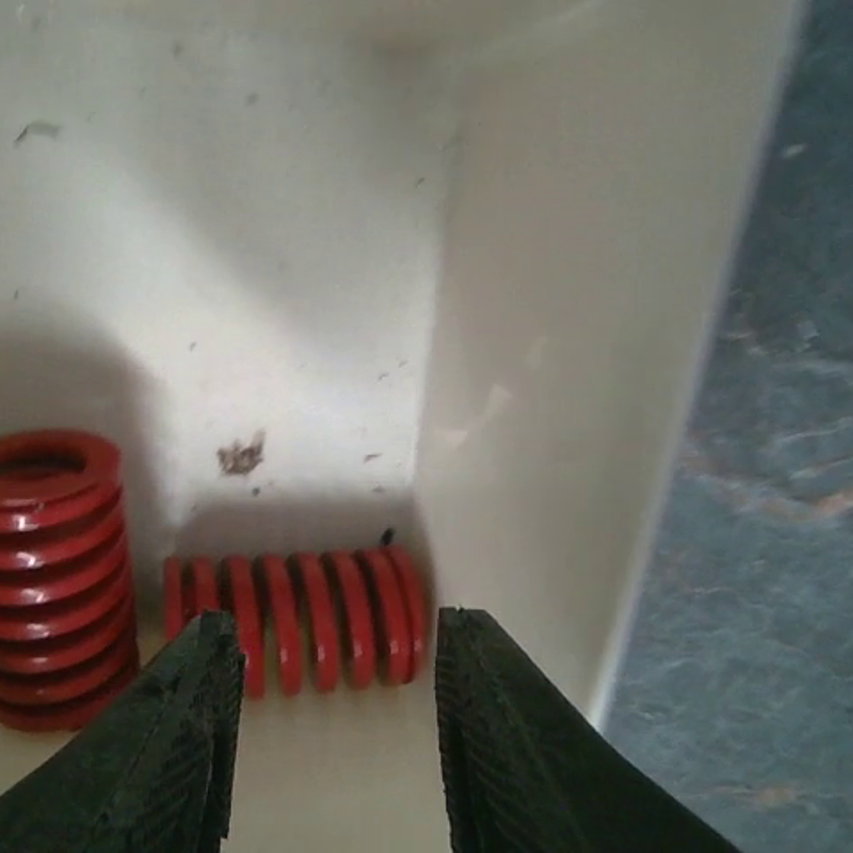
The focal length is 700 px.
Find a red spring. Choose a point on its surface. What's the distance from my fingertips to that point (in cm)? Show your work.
Where the fingertips would meet: pixel (349, 677), depth: about 9.5 cm
Red spring: pixel (34, 496), depth: about 11.6 cm
Forward = object depth - fingertip depth = 11.6 - 9.5 = 2.1 cm
Right of the fingertips: about -5.3 cm
Down from the fingertips: about -2.3 cm
Straight-line distance = sqrt(forward^2 + right^2 + down^2) = sqrt(2.1^2 + (-5.3)^2 + (-2.3)^2) = 6.1 cm
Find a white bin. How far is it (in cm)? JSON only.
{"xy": [406, 239], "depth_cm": 13.9}
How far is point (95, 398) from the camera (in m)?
0.138
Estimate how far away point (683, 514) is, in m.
0.177
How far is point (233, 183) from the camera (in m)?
0.130
